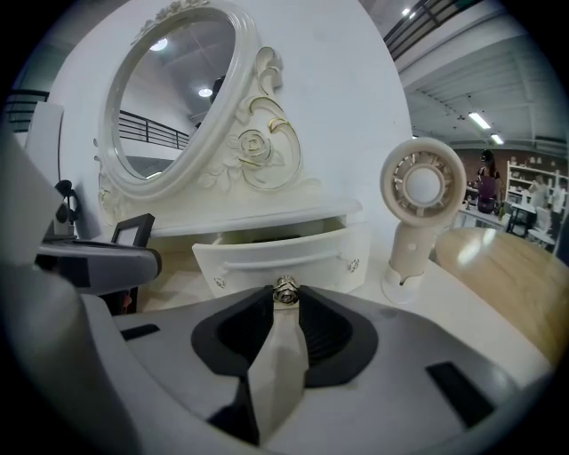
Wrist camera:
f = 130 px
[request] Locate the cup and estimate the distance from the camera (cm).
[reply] This photo doesn't show any cup.
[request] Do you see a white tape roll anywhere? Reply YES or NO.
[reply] NO
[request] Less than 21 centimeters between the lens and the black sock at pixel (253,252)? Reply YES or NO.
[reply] I don't see any black sock in this image.
